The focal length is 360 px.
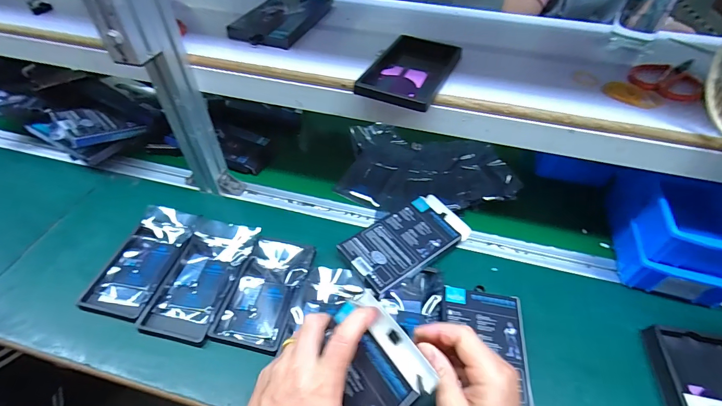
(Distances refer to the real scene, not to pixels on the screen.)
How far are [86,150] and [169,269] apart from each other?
29.6 cm

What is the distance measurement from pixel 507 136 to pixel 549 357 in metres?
0.282

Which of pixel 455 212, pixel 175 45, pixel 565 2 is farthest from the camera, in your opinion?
pixel 565 2

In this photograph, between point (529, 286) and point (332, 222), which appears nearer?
point (529, 286)

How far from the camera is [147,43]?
0.423 meters

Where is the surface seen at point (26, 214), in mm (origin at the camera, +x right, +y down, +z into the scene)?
(-546, 19, 592)

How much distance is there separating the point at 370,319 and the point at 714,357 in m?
0.465

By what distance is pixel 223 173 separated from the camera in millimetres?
618

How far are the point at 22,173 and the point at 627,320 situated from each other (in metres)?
1.025

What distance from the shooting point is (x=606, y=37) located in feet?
1.846

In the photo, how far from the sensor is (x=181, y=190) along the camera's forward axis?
63.5 cm

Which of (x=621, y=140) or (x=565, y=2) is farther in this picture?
(x=565, y=2)

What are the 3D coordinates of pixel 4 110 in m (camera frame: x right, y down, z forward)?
(-0.623, -0.162, 0.633)

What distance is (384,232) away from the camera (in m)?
0.538

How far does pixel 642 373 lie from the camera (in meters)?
0.449

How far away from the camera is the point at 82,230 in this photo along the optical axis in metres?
0.566

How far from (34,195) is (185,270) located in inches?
13.55

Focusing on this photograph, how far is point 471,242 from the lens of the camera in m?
0.583

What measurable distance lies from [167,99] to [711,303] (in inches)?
31.41

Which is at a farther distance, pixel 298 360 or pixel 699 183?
pixel 699 183

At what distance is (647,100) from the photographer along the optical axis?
1.454 feet

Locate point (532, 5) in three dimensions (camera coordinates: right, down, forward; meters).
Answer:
(0.475, -0.545, 1.003)

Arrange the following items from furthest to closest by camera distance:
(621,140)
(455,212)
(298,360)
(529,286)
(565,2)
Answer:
(565,2)
(455,212)
(529,286)
(621,140)
(298,360)
